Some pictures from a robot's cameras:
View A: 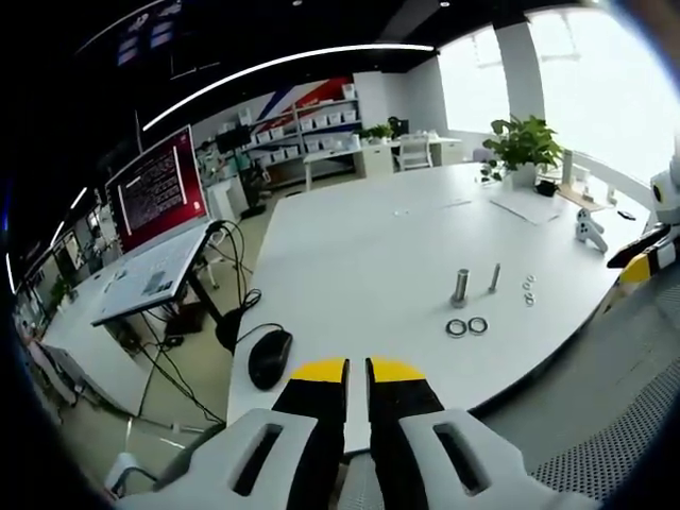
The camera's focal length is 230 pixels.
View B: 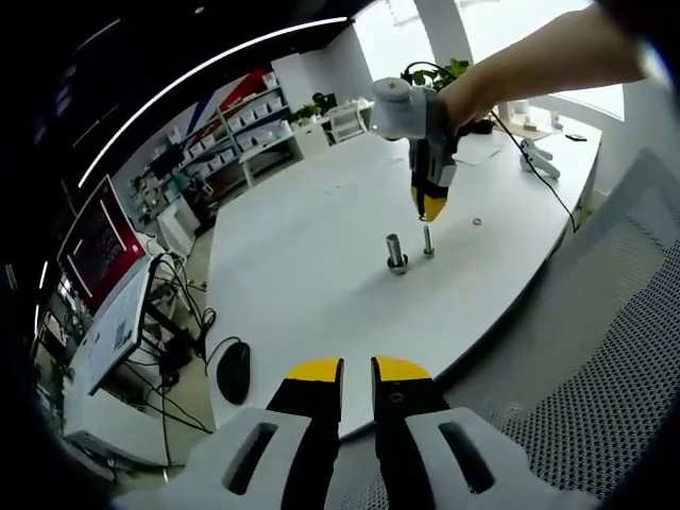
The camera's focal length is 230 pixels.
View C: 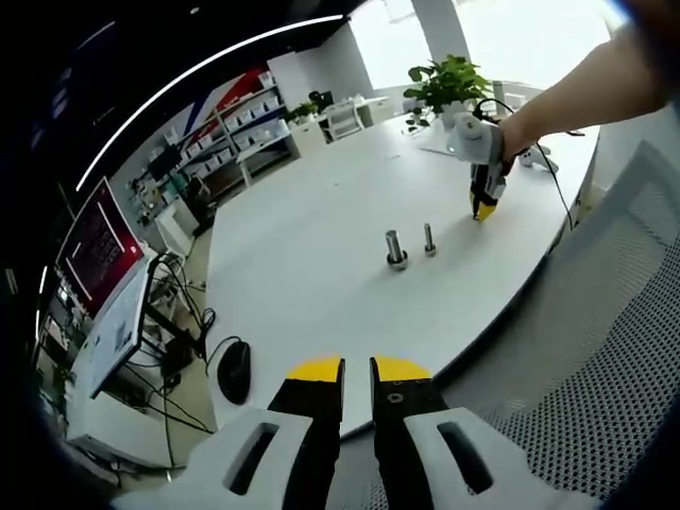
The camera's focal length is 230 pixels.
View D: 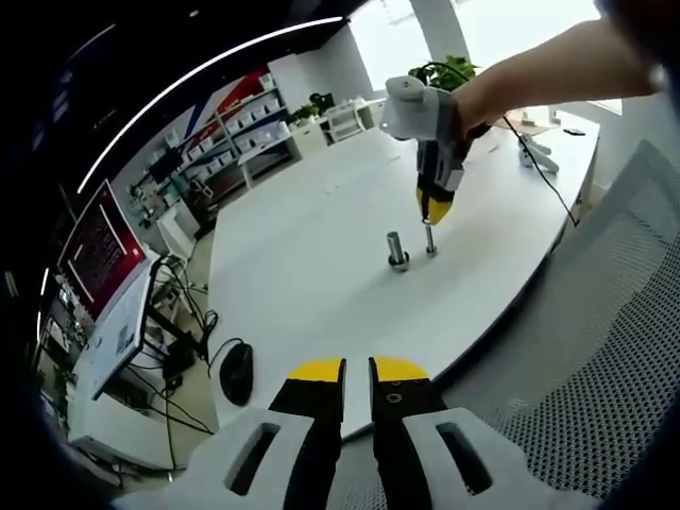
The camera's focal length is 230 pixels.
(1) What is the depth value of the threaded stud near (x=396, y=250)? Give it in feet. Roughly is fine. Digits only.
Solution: 1
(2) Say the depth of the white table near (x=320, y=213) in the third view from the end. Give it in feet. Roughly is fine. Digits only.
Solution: 2
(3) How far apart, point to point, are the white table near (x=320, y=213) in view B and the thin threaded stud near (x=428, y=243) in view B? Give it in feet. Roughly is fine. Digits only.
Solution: 1
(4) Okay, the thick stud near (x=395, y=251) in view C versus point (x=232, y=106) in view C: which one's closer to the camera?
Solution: thick stud near (x=395, y=251) in view C
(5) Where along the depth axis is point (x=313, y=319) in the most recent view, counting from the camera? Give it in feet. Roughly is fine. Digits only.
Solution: 1
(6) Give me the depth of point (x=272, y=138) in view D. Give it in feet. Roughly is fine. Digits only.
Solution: 9
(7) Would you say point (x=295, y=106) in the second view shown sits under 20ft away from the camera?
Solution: Yes
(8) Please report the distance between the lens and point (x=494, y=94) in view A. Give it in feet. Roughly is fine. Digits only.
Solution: 8
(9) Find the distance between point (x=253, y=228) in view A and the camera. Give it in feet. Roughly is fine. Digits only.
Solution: 10
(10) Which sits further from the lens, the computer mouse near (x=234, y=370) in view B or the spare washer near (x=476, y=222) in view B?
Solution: spare washer
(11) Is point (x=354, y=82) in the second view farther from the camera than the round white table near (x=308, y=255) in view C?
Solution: Yes
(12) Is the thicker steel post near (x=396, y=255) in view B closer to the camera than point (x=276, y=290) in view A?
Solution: Yes
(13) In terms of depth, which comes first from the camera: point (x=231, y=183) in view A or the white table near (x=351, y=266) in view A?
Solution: white table near (x=351, y=266) in view A
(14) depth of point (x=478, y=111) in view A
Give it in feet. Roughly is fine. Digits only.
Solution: 9
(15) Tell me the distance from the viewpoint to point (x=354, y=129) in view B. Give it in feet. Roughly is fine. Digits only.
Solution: 9
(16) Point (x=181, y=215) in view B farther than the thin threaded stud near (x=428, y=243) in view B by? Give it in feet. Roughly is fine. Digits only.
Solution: 8
